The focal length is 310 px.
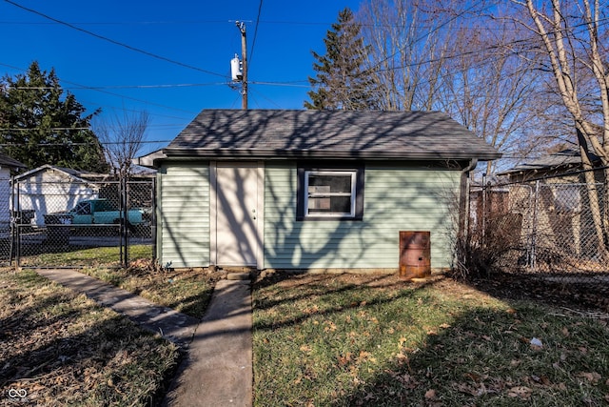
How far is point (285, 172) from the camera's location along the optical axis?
625cm

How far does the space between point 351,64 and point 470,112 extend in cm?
877

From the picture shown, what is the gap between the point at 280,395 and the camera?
2520mm

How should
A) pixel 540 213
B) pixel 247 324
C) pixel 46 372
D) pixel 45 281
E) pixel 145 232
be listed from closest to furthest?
1. pixel 46 372
2. pixel 247 324
3. pixel 45 281
4. pixel 540 213
5. pixel 145 232

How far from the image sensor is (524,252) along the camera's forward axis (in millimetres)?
6289

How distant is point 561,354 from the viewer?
115 inches

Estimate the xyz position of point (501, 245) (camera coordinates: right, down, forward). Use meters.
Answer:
(3.60, 0.76, 5.68)

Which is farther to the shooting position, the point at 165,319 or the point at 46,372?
the point at 165,319

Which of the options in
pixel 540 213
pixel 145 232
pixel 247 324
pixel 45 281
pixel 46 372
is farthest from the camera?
pixel 145 232

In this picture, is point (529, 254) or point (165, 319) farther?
point (529, 254)

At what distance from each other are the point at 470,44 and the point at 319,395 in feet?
40.7

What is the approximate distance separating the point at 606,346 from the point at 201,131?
7.07m

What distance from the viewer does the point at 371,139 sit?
649cm

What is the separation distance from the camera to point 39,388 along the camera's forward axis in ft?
8.10

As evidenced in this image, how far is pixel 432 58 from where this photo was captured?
16562 millimetres

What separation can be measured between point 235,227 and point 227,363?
3548 mm

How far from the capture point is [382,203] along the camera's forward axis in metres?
6.33

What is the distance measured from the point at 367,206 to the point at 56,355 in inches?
203

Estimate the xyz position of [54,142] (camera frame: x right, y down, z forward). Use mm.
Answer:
(-18693, -4558, 23297)

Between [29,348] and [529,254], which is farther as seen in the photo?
[529,254]

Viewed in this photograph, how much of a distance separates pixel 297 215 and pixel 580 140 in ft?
25.4

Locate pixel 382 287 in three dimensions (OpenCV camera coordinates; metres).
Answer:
(1.36, 1.47, 5.47)

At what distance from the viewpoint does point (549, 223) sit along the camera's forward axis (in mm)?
7316
